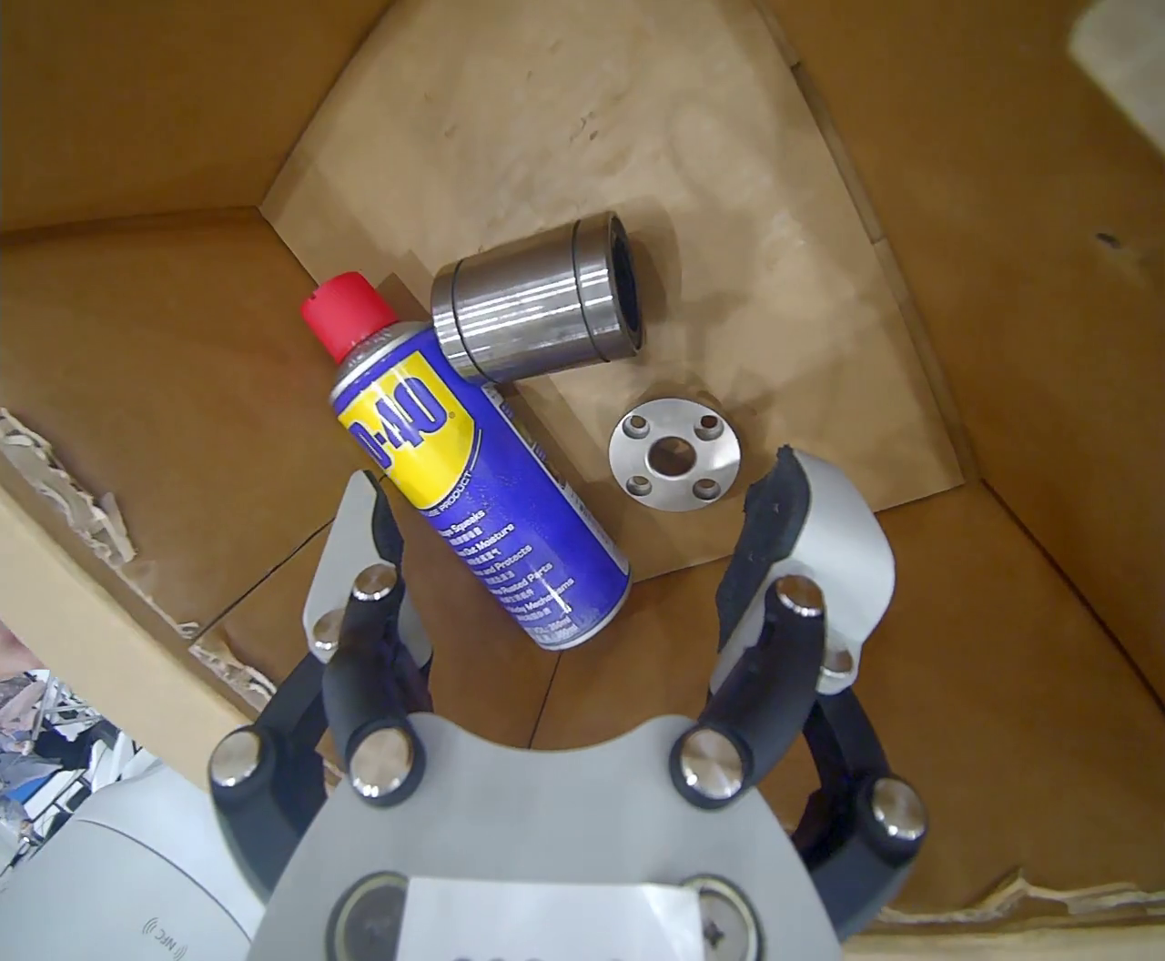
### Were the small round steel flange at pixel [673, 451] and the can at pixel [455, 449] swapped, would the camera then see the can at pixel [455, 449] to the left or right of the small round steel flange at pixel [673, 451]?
right

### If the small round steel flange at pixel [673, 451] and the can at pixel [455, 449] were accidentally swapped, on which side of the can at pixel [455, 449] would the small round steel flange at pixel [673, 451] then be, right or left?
left

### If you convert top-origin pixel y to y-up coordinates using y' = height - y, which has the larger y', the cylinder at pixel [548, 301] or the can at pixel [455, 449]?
the cylinder

